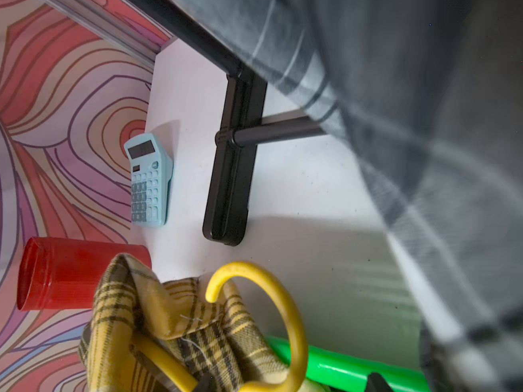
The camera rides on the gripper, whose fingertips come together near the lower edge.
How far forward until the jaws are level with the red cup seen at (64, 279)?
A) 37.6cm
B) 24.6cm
B
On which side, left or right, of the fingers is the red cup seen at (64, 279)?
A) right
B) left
B
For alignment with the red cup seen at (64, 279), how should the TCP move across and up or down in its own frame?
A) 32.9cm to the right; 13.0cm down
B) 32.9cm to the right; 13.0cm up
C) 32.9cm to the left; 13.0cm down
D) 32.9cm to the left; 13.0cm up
C
